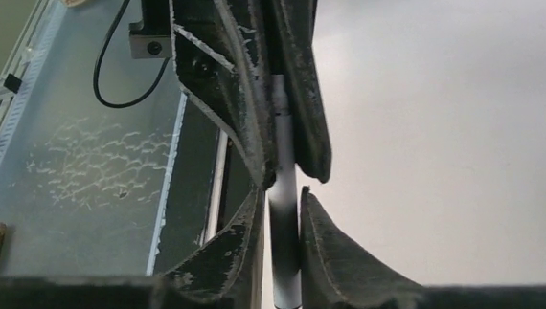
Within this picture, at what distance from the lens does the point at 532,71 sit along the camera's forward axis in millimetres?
377

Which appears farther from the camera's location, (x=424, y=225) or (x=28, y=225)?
(x=28, y=225)

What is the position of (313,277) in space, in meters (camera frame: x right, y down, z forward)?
(0.008, 0.024, 0.081)

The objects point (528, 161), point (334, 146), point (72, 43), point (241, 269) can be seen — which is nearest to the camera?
point (241, 269)

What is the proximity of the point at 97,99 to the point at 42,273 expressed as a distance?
263 mm

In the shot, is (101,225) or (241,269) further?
(101,225)

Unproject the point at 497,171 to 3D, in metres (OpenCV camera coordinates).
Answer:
(0.193, 0.015, 0.347)

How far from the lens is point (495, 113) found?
1.220ft

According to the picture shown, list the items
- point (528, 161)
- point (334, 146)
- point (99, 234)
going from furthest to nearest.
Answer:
point (99, 234) > point (334, 146) > point (528, 161)

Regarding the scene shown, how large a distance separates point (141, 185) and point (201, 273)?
45.5 centimetres

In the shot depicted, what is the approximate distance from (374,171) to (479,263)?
4.81 inches

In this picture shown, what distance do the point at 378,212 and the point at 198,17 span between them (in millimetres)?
272

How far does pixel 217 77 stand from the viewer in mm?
162

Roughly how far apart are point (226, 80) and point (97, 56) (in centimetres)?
62.4

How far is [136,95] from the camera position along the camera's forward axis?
60.2cm

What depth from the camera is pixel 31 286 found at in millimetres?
35

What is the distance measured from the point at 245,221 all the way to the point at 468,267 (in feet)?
0.91

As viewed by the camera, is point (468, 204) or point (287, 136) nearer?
point (287, 136)

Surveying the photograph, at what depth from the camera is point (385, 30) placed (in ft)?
1.56

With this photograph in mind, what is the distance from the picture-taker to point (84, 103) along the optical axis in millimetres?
645

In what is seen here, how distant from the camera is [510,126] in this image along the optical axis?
0.36 m

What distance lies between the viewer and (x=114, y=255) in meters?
0.47

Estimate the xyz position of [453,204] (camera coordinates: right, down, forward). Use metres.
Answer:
(0.155, 0.043, 0.349)
